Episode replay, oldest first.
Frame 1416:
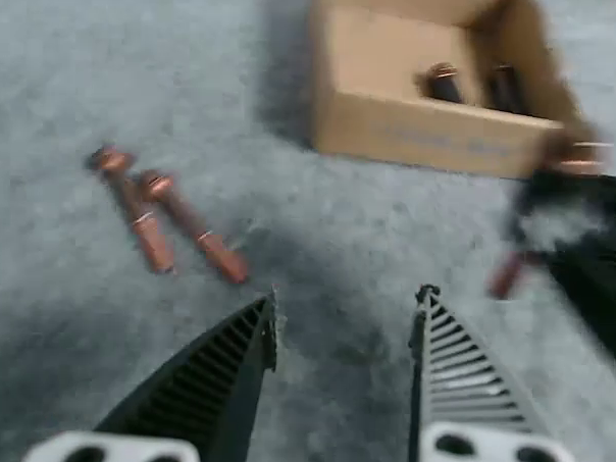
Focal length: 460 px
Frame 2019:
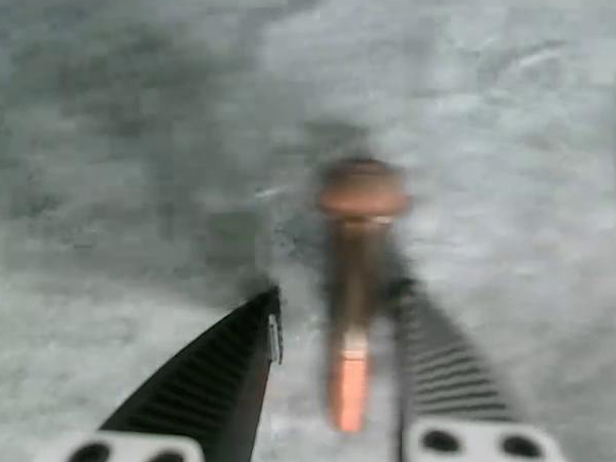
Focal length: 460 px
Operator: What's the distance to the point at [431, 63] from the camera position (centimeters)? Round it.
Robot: 9 cm
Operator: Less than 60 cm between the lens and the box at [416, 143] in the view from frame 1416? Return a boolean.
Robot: true
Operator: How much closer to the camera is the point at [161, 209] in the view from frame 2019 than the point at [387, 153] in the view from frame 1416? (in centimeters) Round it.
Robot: 18 cm
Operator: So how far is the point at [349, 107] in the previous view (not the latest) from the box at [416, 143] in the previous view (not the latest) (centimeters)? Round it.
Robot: 5 cm
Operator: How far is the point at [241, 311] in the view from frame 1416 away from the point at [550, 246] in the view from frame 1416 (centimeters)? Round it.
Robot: 9 cm
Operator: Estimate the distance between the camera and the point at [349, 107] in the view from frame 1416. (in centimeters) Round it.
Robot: 25 cm
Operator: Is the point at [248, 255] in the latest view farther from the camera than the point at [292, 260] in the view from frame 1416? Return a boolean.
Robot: false
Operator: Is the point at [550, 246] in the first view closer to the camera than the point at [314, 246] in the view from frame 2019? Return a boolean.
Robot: false
